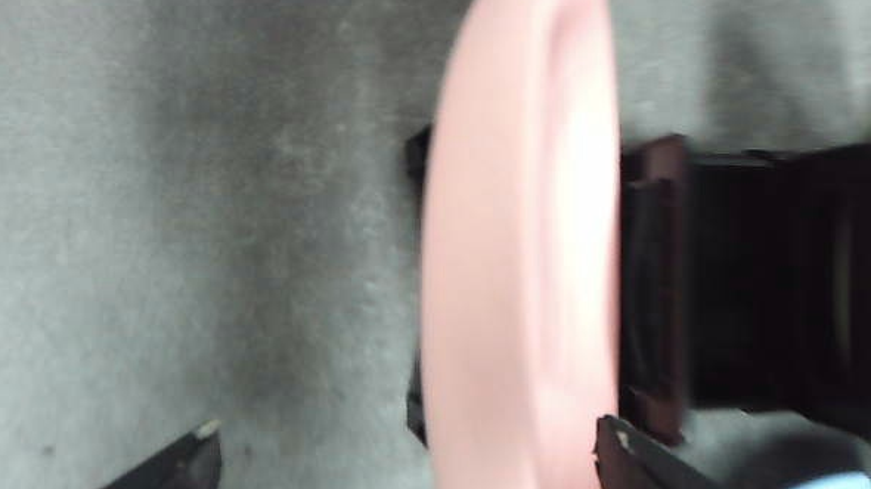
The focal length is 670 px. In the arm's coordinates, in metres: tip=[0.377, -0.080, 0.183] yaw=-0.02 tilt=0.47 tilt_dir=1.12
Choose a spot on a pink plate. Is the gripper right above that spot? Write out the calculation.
Pink plate: at (524, 309)
Going straight down, the gripper lands at: (335, 374)
Offset right in the image ≈ 0.021 m
Offset up in the image ≈ 0.023 m
Image right, in the arm's axes = (cos(yaw), sin(yaw)) = (cos(-0.02), sin(-0.02)) = (1.000, -0.020)
Image up, in the arm's axes = (-sin(yaw), cos(yaw)) = (0.020, 1.000)
Move = offset right · image right + offset up · image up = 0.021 · (1.000, -0.020) + 0.023 · (0.020, 1.000) = (0.021, 0.023) m
Goal = tip + move = (0.377, -0.080) + (0.021, 0.023) = (0.398, -0.057) m
Distance to move = √(0.021² + 0.023²) = 0.031 m
Lined up (within 0.02 m)? 0.031 ≥ 0.02, so no
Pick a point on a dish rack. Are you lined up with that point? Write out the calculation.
Dish rack: at (753, 294)
Going straight down, the gripper lands at: (335, 374)
Offset right in the image ≈ 0.185 m
Offset up in the image ≈ 0.033 m
Image right, in the arm's axes = (cos(yaw), sin(yaw)) = (cos(-0.02), sin(-0.02)) = (1.000, -0.020)
Image up, in the arm's axes = (-sin(yaw), cos(yaw)) = (0.020, 1.000)
Move = offset right · image right + offset up · image up = 0.185 · (1.000, -0.020) + 0.033 · (0.020, 1.000) = (0.186, 0.029) m
Goal = tip + move = (0.377, -0.080) + (0.186, 0.029) = (0.563, -0.051) m
Distance to move = √(0.186² + 0.029²) = 0.188 m
Lined up (within 0.02 m)? 0.188 ≥ 0.02, so no
